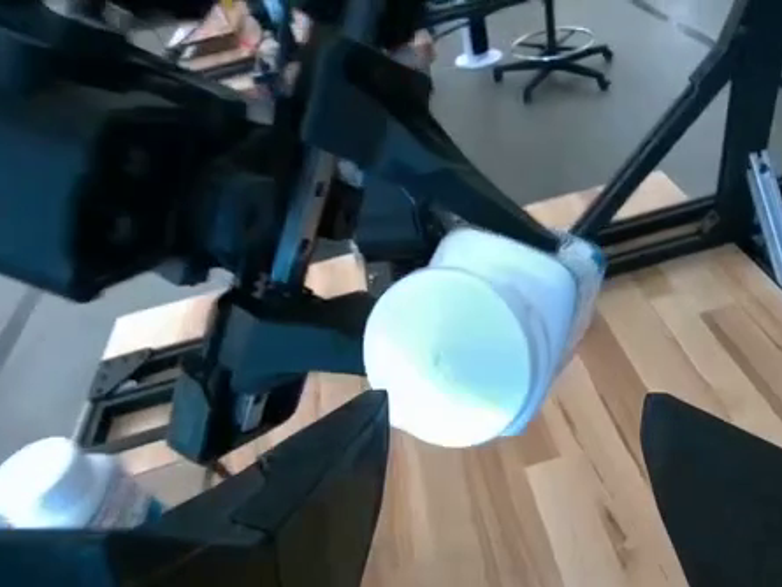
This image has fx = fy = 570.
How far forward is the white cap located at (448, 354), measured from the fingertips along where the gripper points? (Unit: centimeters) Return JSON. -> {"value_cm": 4.5}
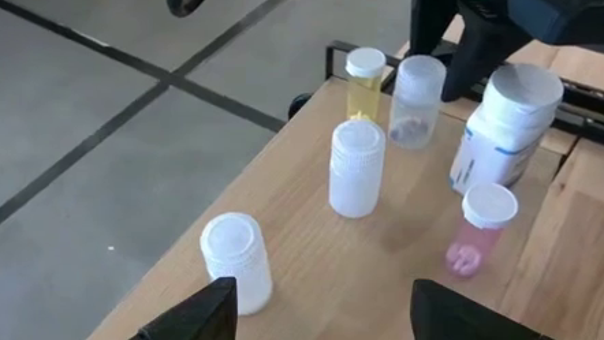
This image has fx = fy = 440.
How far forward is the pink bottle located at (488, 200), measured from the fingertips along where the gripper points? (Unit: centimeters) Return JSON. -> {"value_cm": 12.2}
